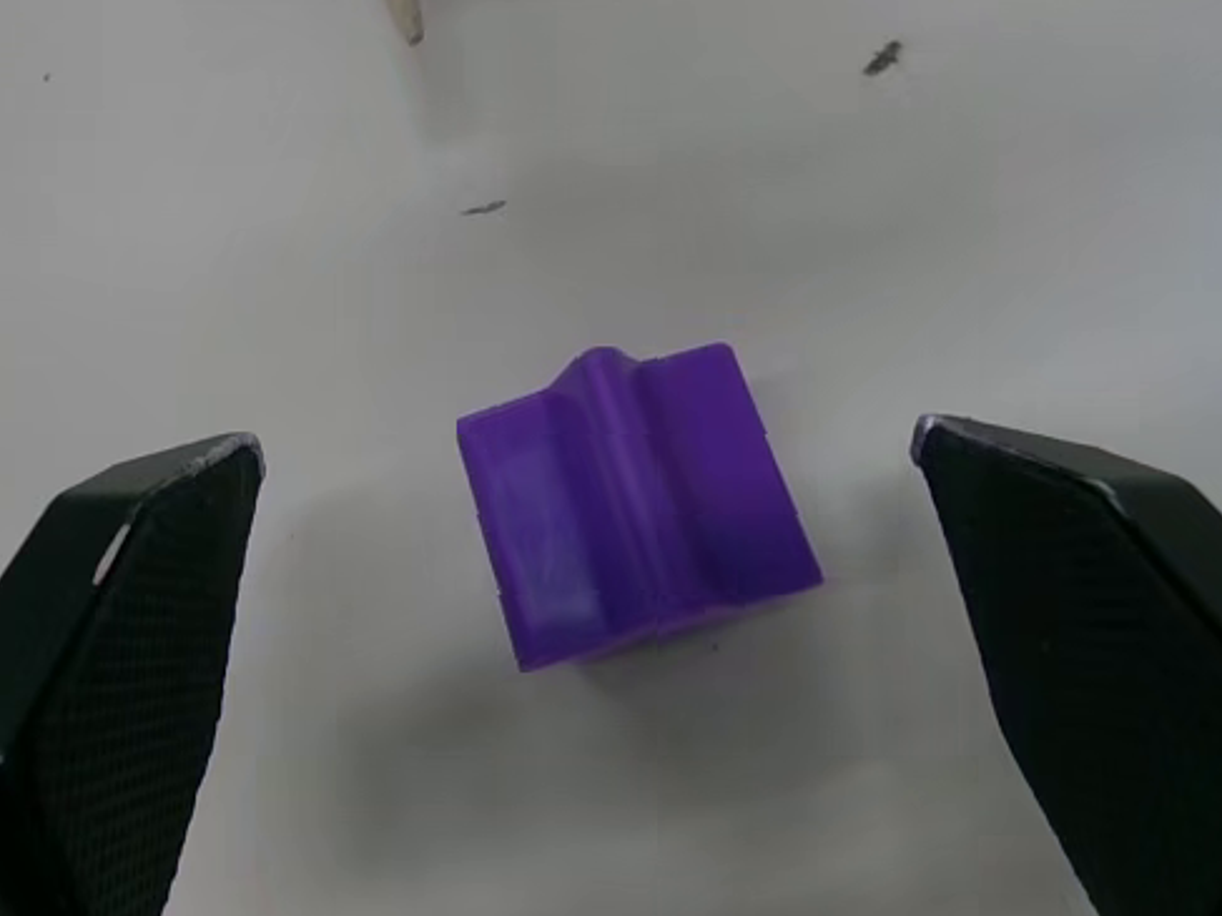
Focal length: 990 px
[INFO] the purple block seen at (641, 503) width across: 3.0 cm.
